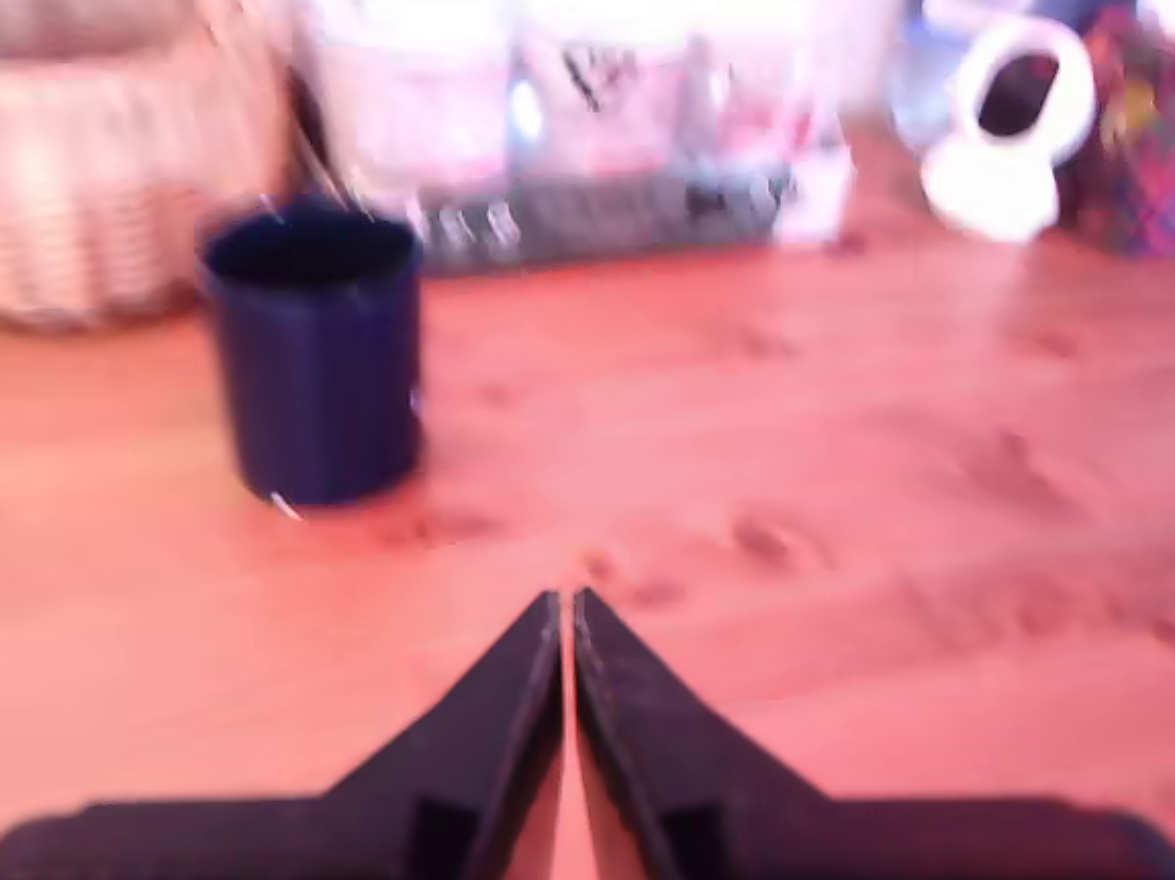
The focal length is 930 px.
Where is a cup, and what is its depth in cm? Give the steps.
Location: (313, 446)
Endpoints: (312, 199), (312, 505)
Apparent size = 505 − 199 = 306 px
Real size ≈ 12.1 cm
Depth = focal length × real size / apparent size = 930 × 12.1 / 306 = 36.8 cm
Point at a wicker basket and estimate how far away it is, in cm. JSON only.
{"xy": [74, 115], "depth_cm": 38.5}
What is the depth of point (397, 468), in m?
0.372
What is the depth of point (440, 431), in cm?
40.8
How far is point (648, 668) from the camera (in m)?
0.104
